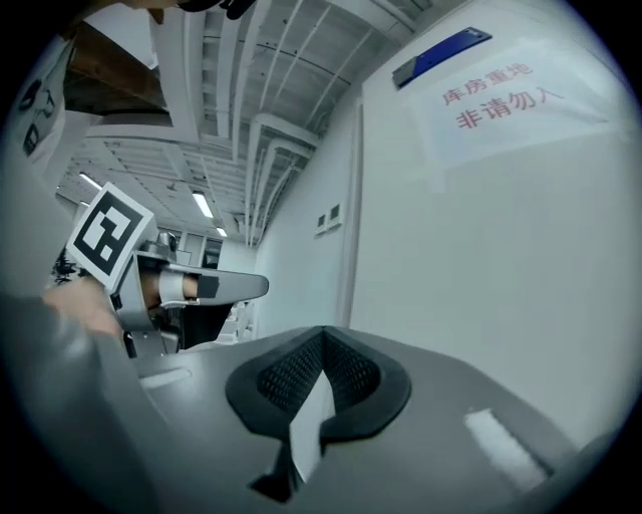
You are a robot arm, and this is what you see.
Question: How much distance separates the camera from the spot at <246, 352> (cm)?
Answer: The depth is 6.2 cm.

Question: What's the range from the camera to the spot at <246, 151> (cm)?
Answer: 123.5 cm.

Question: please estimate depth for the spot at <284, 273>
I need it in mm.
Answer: 1080 mm.

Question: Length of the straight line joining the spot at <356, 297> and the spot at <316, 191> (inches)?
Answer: 26.9 in or so.

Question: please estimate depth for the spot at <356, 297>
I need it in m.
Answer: About 0.271 m from the camera.

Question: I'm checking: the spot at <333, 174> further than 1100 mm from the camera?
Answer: no

